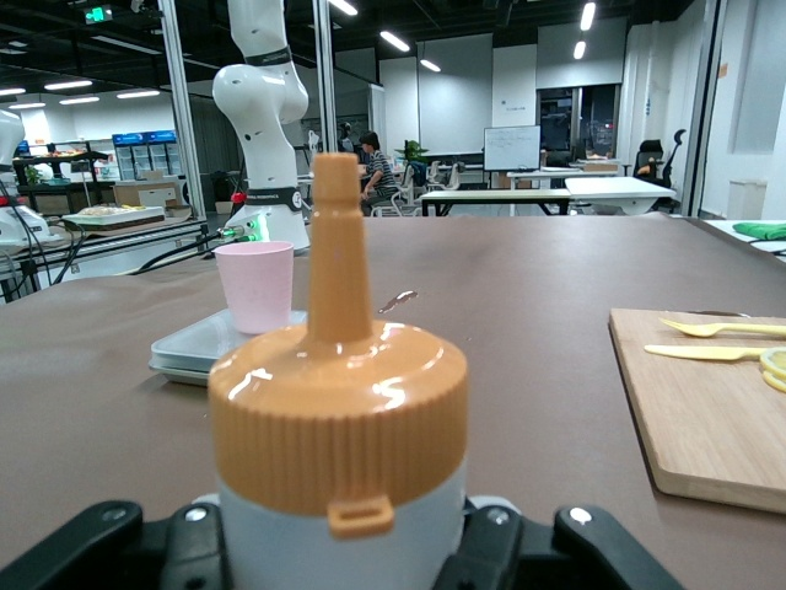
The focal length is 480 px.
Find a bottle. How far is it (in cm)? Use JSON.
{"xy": [339, 411], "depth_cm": 8.1}
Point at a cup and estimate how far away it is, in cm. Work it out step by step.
Location: (254, 269)
Endpoints: (224, 289), (291, 286)
Size in the image = sqrt((291 - 224)^2 + (289 - 286)^2) = 67 px
Actual size ≈ 6.3 cm
Distance from the camera = focal length * actual size / size in the image = 480 * 6.3 / 67 = 45.1 cm
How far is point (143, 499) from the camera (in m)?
0.30
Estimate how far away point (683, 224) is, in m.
1.29
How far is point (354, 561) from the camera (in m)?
0.08
